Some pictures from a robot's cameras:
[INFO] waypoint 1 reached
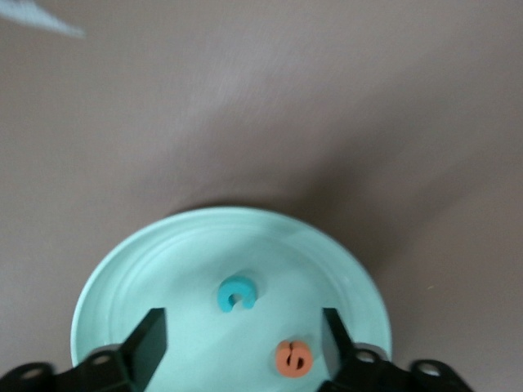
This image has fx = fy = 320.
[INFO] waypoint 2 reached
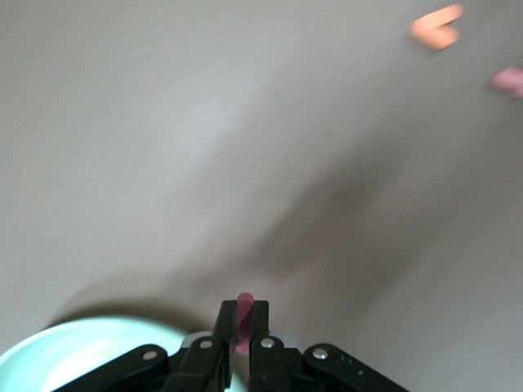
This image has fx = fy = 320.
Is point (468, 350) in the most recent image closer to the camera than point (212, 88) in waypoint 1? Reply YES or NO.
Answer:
NO
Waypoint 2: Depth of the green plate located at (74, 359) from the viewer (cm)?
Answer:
22.2
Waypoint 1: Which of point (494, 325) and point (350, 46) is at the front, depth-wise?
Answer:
point (350, 46)
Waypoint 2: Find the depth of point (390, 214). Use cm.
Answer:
21.8
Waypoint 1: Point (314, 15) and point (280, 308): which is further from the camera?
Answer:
point (280, 308)
